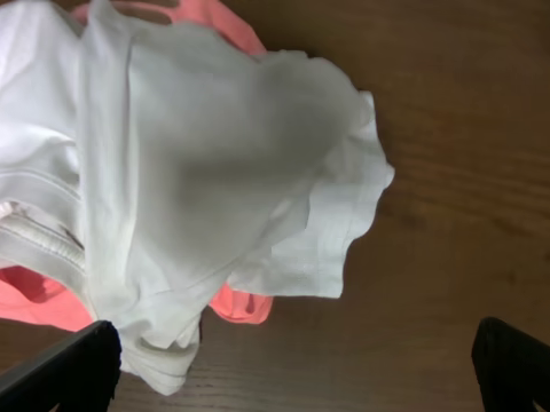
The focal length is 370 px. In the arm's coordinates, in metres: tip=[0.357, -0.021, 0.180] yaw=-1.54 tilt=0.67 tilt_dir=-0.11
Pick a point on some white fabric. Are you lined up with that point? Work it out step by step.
White fabric: at (140, 147)
Spot straight below the gripper: (259, 305)
Offset right in the image: about -0.071 m
Offset up in the image: about 0.088 m
Image right, in the arm's axes = (cos(yaw), sin(yaw)) = (cos(-1.54), sin(-1.54)) = (0.031, -1.000)
Image up, in the arm's axes = (-sin(yaw), cos(yaw)) = (1.000, 0.031)
Move = offset right * image right + offset up * image up = -0.071 * (0.031, -1.000) + 0.088 * (1.000, 0.031) = (0.086, 0.074) m
Target = tip + move = (0.357, -0.021) + (0.086, 0.074) = (0.443, 0.053) m
Distance to move = sqrt(0.086^2 + 0.074^2) = 0.113 m
Lined up (within 0.02 m)? 0.113 >= 0.02, so no
